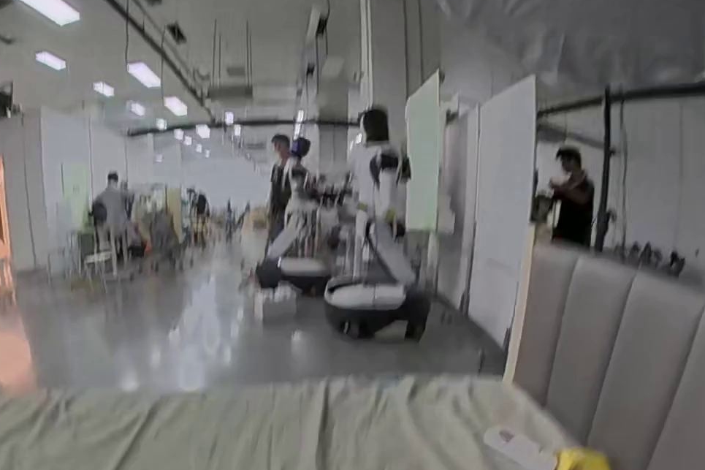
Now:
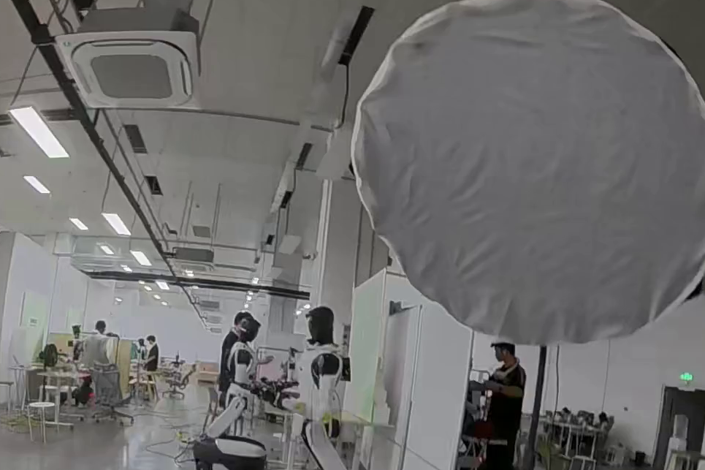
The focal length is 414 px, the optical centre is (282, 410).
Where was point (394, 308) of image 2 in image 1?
[450, 117]
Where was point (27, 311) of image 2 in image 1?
[67, 180]
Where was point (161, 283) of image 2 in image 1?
[202, 131]
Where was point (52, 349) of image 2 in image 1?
[100, 207]
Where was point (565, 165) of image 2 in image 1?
out of view
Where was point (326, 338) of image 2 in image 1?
[382, 137]
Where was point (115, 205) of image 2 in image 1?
[139, 56]
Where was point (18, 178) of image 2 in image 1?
[30, 60]
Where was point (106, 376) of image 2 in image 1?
[159, 222]
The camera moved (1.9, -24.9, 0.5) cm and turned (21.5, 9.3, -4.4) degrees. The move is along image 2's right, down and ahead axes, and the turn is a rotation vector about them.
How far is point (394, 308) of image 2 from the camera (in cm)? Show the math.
Same point in image 1: (450, 117)
Lens distortion: too large to triangulate
Estimated depth: about 407.2 cm
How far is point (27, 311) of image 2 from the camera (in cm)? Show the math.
Same point in image 1: (67, 180)
Lens distortion: too large to triangulate
Estimated depth: about 603.7 cm
